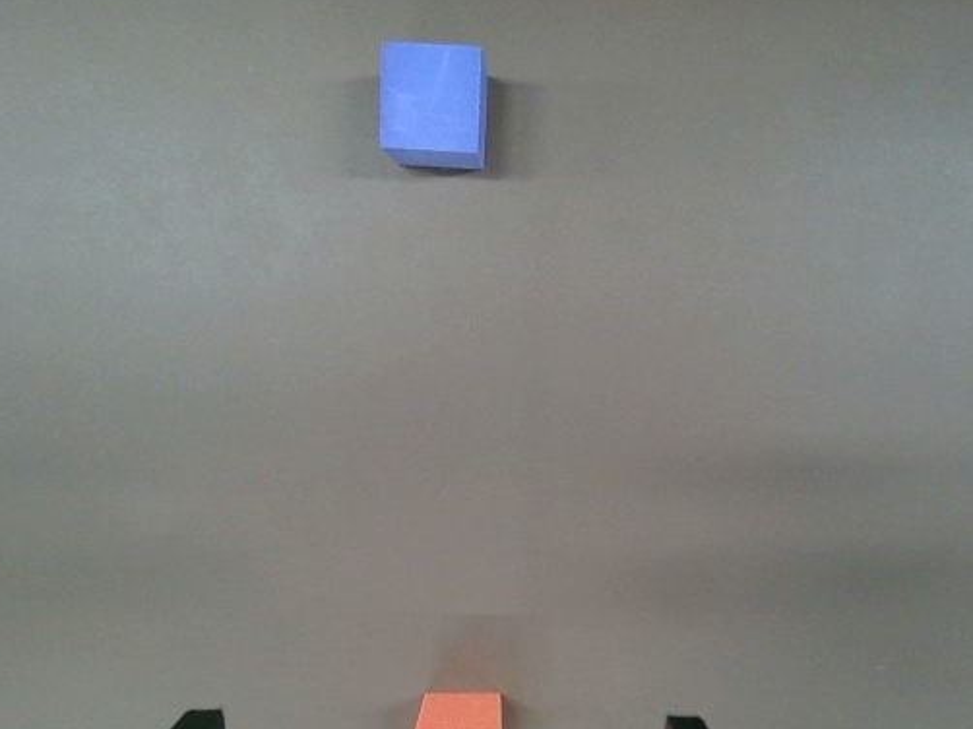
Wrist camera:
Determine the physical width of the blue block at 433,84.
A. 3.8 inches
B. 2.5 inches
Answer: B. 2.5 inches
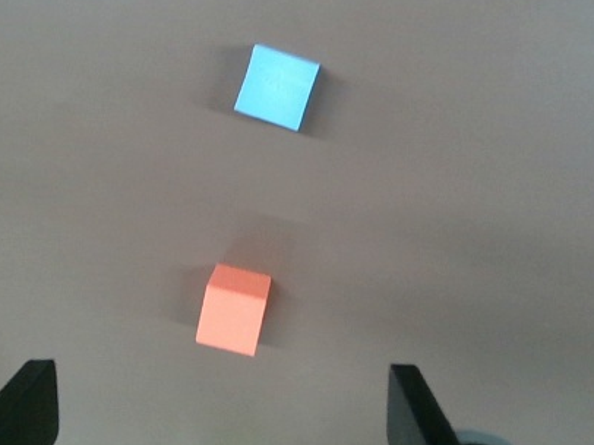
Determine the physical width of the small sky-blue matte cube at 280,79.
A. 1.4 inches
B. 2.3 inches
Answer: B. 2.3 inches
